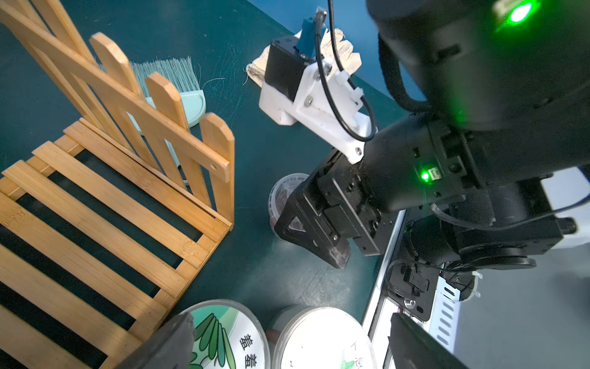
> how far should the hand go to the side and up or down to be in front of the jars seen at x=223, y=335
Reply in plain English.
Correction is 48mm to the left and 58mm down.
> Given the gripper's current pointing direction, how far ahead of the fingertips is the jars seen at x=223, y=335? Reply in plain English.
That'd be 29mm.
